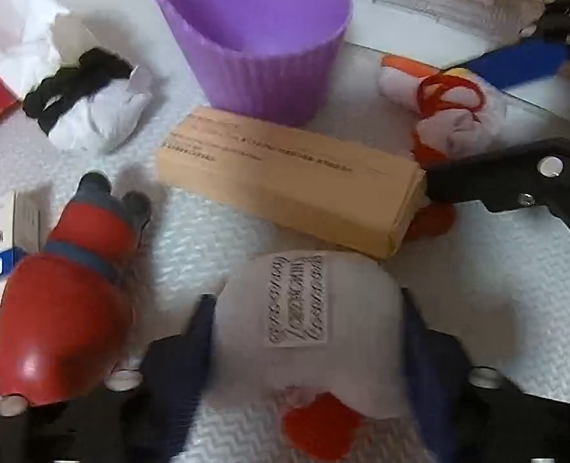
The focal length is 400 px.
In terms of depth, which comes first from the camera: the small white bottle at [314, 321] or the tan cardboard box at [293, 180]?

the small white bottle

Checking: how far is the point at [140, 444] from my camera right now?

6.7 cm

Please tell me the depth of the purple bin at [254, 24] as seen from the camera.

15.0 cm

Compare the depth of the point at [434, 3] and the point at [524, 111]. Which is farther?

the point at [434, 3]

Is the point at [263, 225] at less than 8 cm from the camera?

no

